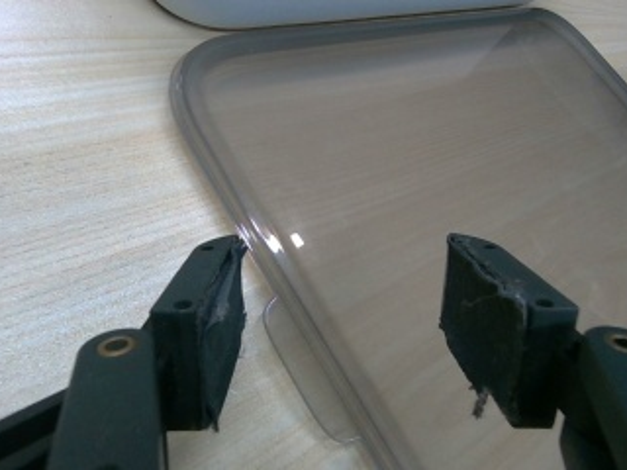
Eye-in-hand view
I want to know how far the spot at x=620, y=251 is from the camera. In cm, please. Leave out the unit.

21.7

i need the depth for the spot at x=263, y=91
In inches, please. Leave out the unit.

6.6

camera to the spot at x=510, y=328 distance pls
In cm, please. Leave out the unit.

7.3

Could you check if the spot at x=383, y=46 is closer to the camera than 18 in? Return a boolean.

True

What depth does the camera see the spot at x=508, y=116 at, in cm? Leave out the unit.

23.3

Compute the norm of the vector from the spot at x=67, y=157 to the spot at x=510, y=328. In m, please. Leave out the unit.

0.124

